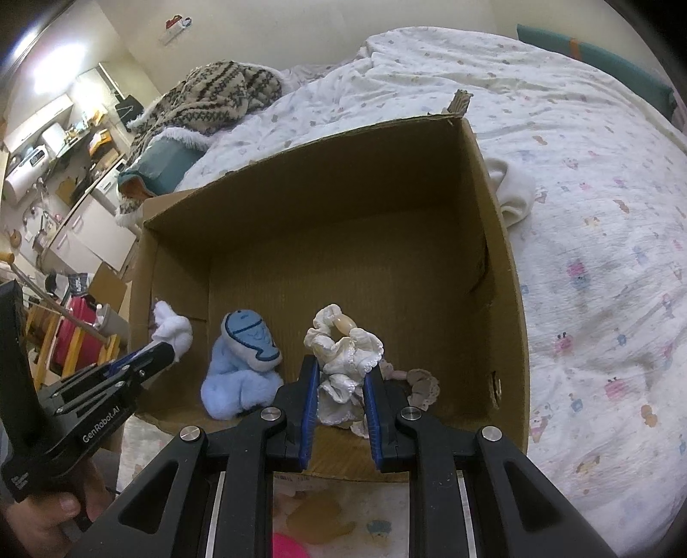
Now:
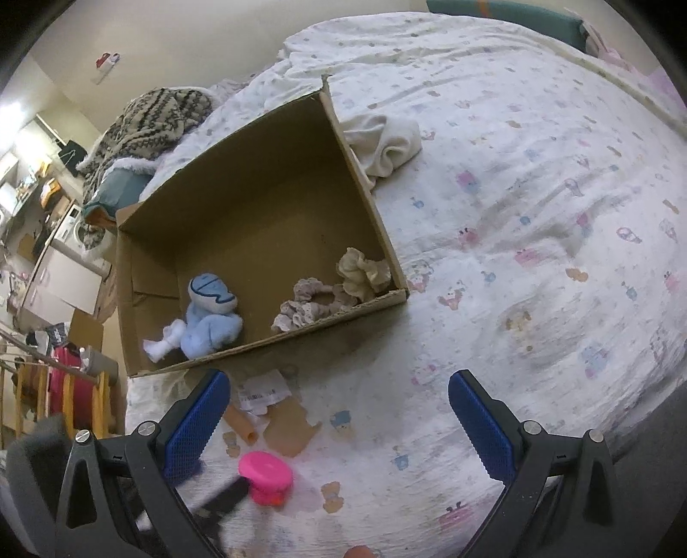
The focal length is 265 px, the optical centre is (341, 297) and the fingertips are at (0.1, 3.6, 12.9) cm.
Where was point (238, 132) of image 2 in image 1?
[330, 139]
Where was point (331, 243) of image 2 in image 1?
[415, 318]
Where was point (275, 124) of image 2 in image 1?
[386, 141]
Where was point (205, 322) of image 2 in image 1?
[237, 378]
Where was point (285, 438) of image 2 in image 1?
[310, 529]
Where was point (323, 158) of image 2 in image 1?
[428, 200]
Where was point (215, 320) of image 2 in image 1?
[250, 380]
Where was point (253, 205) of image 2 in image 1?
[321, 234]
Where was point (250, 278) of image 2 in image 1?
[302, 331]
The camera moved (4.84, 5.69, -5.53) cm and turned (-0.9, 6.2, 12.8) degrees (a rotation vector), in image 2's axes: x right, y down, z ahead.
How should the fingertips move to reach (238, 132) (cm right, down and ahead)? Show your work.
In image 1: (330, 139)
Lens distortion: too large to triangulate
Depth: about 18.7 cm
Right of the camera: about -9.1 cm
Down from the camera: about -14.5 cm
Offset = (right, down, depth) - fingertips = (-9.1, -14.5, 18.7) - (0.1, 3.6, 12.9) = (-9.2, -18.1, 5.8) cm
Would closing now pinch that exact spot? no
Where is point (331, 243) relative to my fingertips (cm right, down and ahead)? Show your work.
In image 1: (415, 318)
Lens distortion: small
Corrected for the turn = (415, 318) rotated by (0.9, -6.2, -12.8) degrees = (387, 300)
Disparity in y = 300 - 243 = 57 px
Pixels from centre = 300 - 297 = 3 px
Depth = (focal length * move down - pixels from centre * move ahead) / disparity = (265 * 5.69 - 3 * (-5.53)) / 57 = (1507.85 - (-16.59)) / 57 = 1524.44 / 57 = 26.7 cm
Right of the camera = (x - centre x) * depth / focal length = (331 - 341) * 26.7 / 265 = -1.0 cm
Down from the camera = (y - centre y) * depth / focal length = (243 - 297) * 26.7 / 265 = -5.4 cm
Offset = (right, down, depth) - fingertips = (-1.0, -5.4, 26.7) - (0.1, 3.6, 12.9) = (-1.1, -9.0, 13.8) cm
Would closing now pinch that exact spot? no
